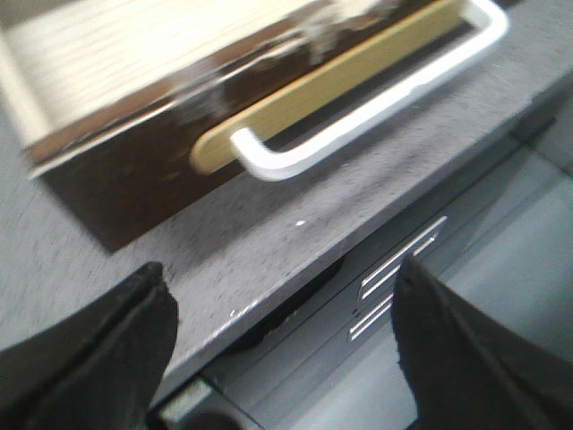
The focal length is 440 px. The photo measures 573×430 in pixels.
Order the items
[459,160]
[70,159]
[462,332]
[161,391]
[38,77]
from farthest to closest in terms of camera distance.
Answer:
[459,160] > [161,391] > [38,77] > [70,159] > [462,332]

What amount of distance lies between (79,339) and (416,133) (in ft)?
1.164

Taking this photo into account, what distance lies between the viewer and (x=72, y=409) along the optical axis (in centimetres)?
6.9

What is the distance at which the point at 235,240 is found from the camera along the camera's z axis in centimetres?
34.4

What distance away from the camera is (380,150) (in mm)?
380

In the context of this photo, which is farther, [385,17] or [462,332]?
[385,17]

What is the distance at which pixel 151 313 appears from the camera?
0.318ft

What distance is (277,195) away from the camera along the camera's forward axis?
36.2 centimetres

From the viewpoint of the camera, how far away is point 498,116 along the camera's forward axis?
0.391 meters

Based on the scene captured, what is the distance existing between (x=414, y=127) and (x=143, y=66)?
234mm

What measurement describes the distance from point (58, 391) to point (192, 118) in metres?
0.131

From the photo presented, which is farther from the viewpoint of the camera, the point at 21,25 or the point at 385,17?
the point at 21,25

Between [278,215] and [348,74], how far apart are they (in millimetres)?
156

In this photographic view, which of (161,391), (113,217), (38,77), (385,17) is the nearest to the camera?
(113,217)

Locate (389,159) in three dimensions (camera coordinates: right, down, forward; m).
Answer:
(0.087, -0.030, 0.375)

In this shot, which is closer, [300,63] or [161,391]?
[300,63]

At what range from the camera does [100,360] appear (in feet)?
0.249

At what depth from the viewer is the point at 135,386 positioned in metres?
0.091

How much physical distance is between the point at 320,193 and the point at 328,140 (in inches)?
6.29

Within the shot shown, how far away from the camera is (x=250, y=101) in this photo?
0.644ft

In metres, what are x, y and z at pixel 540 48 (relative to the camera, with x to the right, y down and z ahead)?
(0.240, -0.139, 0.421)

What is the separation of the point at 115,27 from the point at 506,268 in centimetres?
107.0

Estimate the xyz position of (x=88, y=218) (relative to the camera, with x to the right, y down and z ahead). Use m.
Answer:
(-0.083, 0.010, 0.185)
